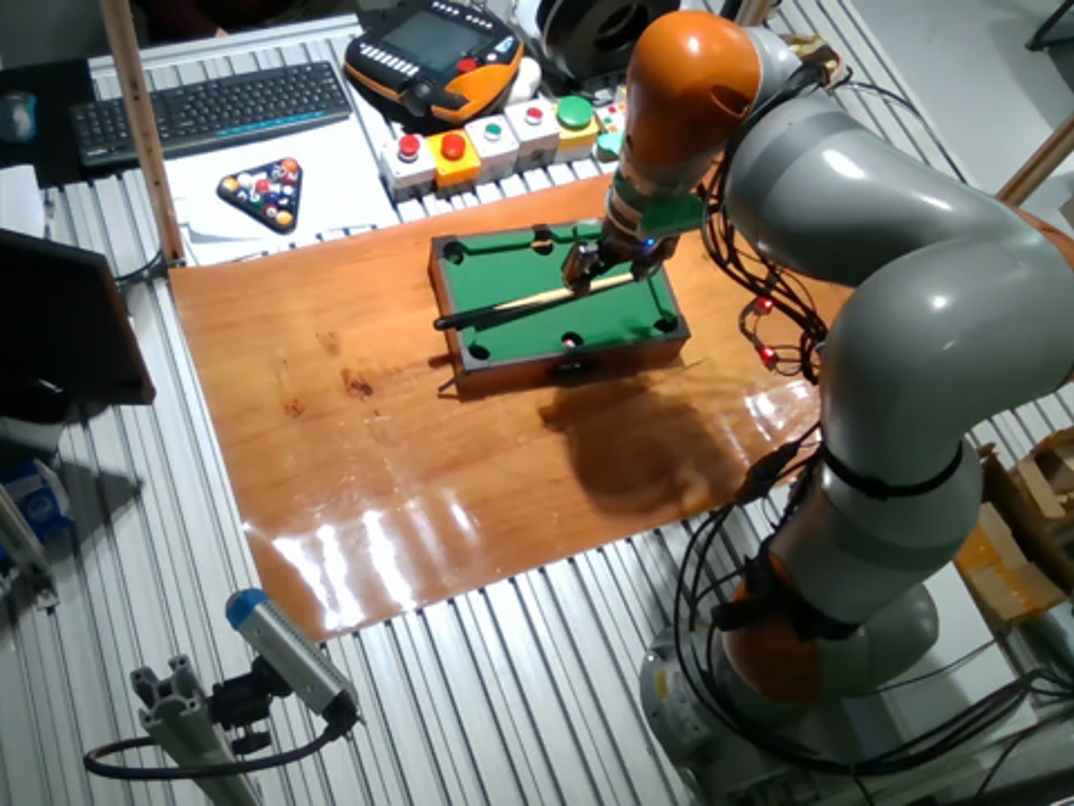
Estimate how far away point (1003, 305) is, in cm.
69.8
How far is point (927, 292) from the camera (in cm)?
70.9
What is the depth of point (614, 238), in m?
1.21
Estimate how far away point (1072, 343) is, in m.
0.71
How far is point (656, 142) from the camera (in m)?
1.02
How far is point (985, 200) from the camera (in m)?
0.79
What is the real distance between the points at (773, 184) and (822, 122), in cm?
6.8
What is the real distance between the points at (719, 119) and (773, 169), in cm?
14.8
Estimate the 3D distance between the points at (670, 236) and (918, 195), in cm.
47.9
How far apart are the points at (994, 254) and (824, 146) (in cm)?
16.9
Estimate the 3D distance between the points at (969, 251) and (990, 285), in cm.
4.0
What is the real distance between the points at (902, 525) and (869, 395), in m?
0.16
